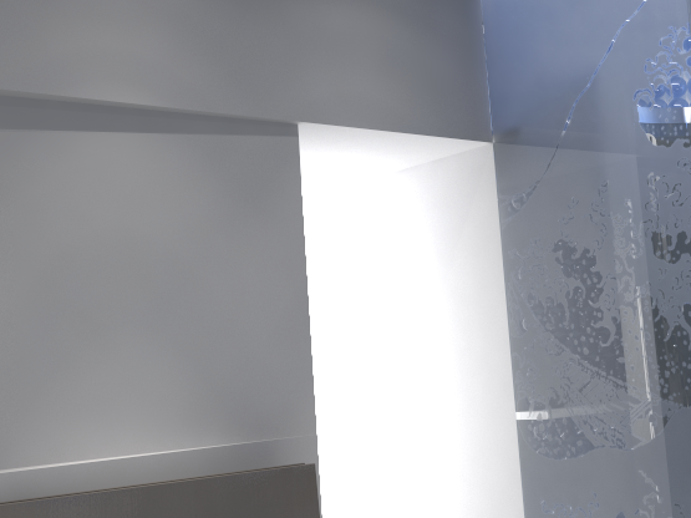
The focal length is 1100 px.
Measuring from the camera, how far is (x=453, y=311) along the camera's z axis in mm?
4718

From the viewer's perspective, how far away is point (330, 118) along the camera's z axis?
13.2ft

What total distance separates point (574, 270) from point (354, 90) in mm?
1070

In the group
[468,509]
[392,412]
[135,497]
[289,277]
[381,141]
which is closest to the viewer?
[135,497]

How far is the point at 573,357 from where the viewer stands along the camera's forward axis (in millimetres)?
4134

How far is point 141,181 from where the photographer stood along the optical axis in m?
3.58

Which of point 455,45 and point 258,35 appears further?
point 455,45

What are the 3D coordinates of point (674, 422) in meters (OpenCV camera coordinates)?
(1.13, 0.56, 3.76)

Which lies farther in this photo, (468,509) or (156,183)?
(468,509)

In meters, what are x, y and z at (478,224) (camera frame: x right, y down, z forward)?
(0.56, -0.14, 4.59)

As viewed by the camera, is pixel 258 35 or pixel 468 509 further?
pixel 468 509

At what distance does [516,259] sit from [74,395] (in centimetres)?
185

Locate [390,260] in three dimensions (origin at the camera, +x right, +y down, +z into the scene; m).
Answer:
(0.21, 0.01, 5.07)

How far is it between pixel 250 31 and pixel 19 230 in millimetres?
1087

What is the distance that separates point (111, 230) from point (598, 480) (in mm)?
1964

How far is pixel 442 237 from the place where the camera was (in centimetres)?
478

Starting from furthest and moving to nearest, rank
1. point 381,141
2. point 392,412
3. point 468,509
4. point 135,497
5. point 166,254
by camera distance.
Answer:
point 392,412 → point 468,509 → point 381,141 → point 166,254 → point 135,497

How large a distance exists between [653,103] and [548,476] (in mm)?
1469

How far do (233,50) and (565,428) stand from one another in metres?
1.86

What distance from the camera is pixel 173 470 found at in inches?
136

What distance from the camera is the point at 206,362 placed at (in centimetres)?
363

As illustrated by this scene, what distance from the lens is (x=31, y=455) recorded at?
129 inches

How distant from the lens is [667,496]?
12.4 ft
